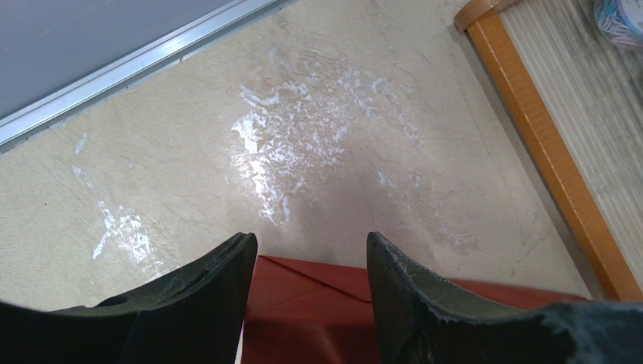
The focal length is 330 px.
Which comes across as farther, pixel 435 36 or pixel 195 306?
pixel 435 36

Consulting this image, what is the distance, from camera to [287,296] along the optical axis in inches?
7.84

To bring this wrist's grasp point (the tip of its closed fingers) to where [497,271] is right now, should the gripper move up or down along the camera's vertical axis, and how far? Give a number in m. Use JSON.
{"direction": "down", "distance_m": 0.037}

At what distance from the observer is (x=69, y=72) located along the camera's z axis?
223 mm

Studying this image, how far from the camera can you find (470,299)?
0.074m

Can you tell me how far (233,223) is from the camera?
0.681ft

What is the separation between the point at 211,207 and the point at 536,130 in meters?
0.212

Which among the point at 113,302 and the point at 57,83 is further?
the point at 57,83

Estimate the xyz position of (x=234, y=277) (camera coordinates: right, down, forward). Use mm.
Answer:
(-32, 32, 112)

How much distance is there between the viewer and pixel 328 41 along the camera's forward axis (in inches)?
8.48

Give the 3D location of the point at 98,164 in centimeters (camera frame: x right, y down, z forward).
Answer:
(-14.0, -1.3, 19.8)

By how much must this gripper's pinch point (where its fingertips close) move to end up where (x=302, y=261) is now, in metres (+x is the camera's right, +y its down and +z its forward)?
(-0.008, 0.025, 0.064)

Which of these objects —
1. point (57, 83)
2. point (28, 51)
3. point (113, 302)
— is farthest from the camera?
point (57, 83)

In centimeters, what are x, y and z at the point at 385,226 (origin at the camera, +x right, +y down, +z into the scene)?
(4.0, 2.7, 21.9)

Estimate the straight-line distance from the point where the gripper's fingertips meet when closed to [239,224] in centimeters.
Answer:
7.6

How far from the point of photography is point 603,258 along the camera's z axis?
0.211 metres

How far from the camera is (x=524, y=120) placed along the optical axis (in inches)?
8.11

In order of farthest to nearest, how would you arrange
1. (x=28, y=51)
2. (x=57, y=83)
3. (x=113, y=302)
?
(x=57, y=83)
(x=28, y=51)
(x=113, y=302)

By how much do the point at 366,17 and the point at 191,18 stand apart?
124 mm

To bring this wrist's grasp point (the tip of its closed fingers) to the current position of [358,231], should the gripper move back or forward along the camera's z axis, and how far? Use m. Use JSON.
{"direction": "forward", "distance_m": 0.069}

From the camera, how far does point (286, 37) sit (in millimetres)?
212

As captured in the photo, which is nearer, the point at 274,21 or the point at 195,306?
the point at 195,306

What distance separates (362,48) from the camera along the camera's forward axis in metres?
0.218

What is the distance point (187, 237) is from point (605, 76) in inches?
12.28

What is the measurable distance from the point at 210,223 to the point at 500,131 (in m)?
0.207

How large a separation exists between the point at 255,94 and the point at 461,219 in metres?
0.163

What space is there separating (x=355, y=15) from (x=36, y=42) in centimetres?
19.8
